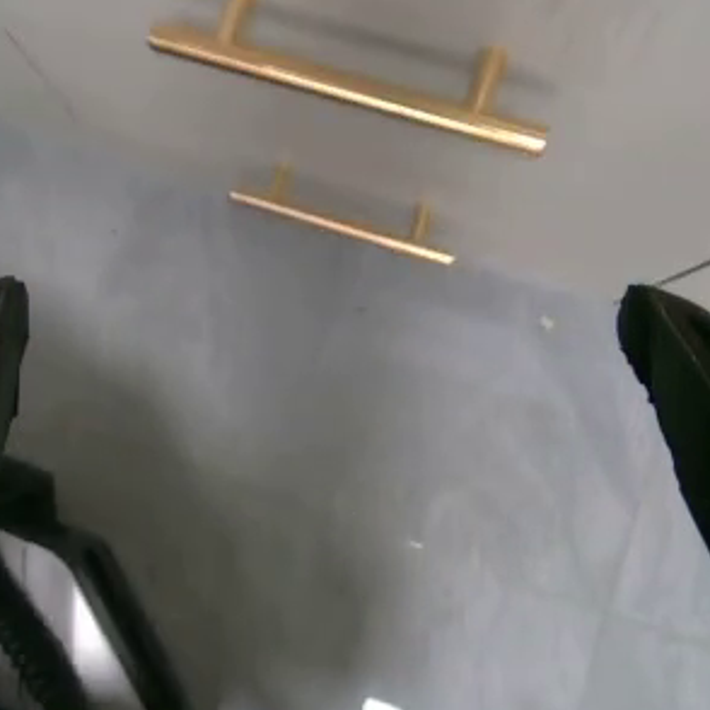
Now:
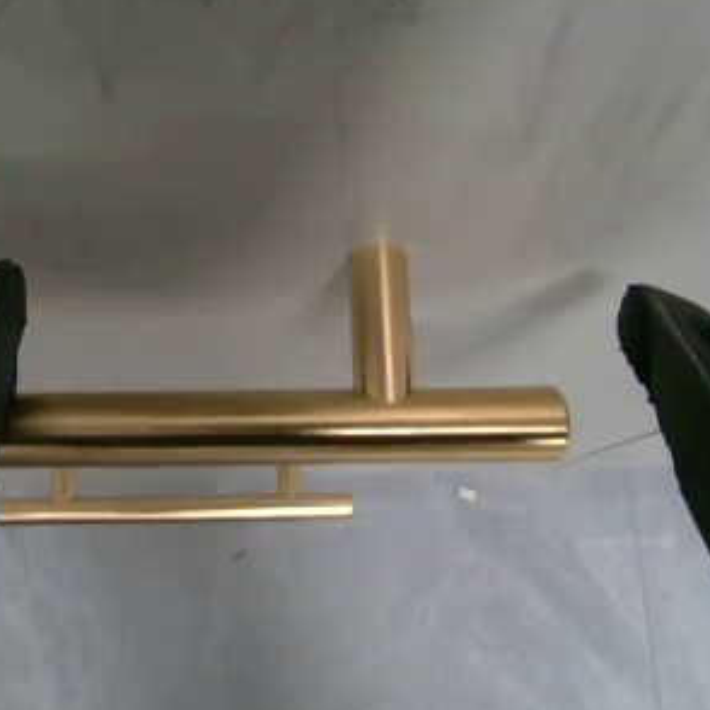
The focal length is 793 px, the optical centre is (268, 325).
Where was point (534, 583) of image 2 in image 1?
[573, 403]
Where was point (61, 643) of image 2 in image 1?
[225, 328]
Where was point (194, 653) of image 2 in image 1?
[312, 365]
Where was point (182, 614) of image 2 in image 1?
[311, 337]
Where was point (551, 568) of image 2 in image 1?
[591, 398]
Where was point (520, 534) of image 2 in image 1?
[576, 366]
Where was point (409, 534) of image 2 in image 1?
[492, 338]
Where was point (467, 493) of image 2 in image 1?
[546, 322]
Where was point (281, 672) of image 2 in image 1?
[367, 398]
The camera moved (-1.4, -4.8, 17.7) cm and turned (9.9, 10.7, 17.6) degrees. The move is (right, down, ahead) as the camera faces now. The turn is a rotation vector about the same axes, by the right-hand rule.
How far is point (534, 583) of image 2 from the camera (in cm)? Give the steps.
Same point in image 1: (573, 403)
Lens distortion: small
With the camera's turn undone = (573, 403) rotated by (-9.9, -10.7, -17.6) degrees = (449, 463)
Shift in y = 463 − 583 = -120 px
Pixels from centre = 463 − 325 = 138 px
Depth = (focal length × move down − pixels from centre × move ahead) / shift = (793 × (-4.8) − 138 × 17.7) / (-120) = (-3806.4 − 2442.6) / (-120) = -6249 / (-120) = 52.1 cm
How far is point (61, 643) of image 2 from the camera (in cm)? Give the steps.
Same point in image 1: (225, 328)
Lens distortion: small
With the camera's turn undone = (225, 328) rotated by (-9.9, -10.7, -17.6) degrees = (98, 504)
Shift in y = 504 − 643 = -139 px
Pixels from centre = 504 − 325 = 179 px
Depth = (focal length × move down − pixels from centre × move ahead) / shift = (793 × (-4.8) − 179 × 17.7) / (-139) = (-3806.4 − 3168.3) / (-139) = -6974.7 / (-139) = 50.2 cm
